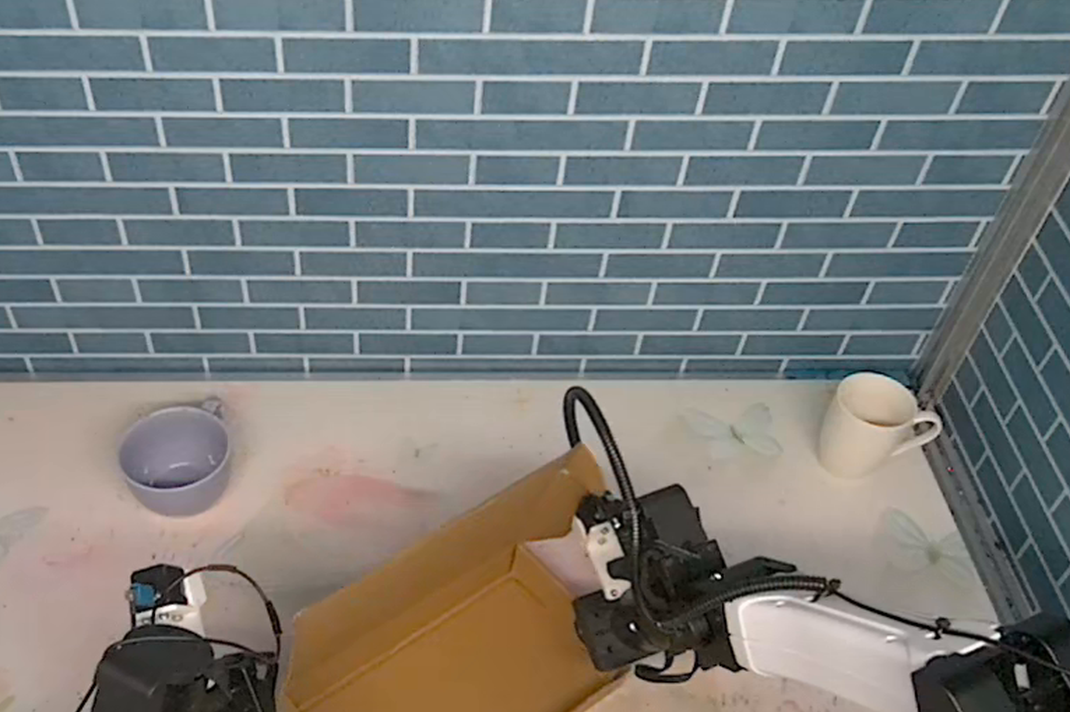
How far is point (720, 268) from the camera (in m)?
1.16
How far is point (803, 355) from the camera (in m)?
1.26
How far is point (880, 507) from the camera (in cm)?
112.3
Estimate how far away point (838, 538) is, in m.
1.11
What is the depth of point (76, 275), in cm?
116.8
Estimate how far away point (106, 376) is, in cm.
127.9
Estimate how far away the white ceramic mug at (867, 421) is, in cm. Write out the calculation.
Edges: (819, 448), (915, 394)
Real size ~ 11.9 cm
Apparent size = sqrt((915 - 819)**2 + (448 - 394)**2) = 110 px
Focal length ~ 1030 px
Distance = focal length * real size / apparent size = 1030 * 11.9 / 110 = 111.4 cm
